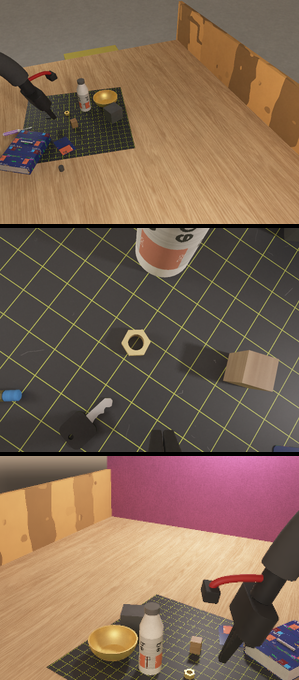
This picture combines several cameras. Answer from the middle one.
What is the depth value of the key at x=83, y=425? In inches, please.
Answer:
6.8 inches
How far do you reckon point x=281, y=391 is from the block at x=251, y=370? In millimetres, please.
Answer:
55 millimetres
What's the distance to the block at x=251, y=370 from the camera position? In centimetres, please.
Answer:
16.3 centimetres
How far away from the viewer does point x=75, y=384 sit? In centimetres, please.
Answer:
17.8 centimetres
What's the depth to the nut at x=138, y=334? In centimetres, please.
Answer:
17.8 centimetres
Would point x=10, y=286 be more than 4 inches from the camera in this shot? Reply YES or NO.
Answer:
YES
